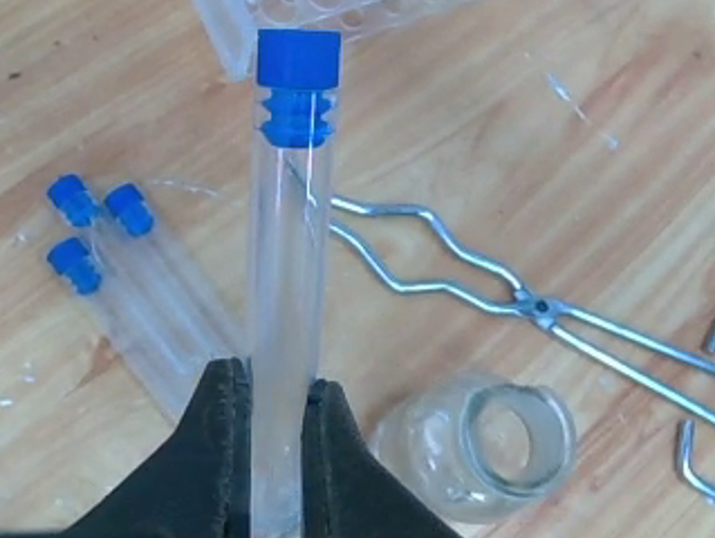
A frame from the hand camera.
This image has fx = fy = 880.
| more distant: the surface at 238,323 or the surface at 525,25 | surface at 525,25 |
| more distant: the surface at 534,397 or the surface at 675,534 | surface at 675,534 |
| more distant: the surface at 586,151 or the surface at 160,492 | surface at 586,151 |
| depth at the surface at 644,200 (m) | 0.372 |
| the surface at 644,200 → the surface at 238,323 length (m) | 0.177 |
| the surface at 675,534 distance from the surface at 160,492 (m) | 0.289 |
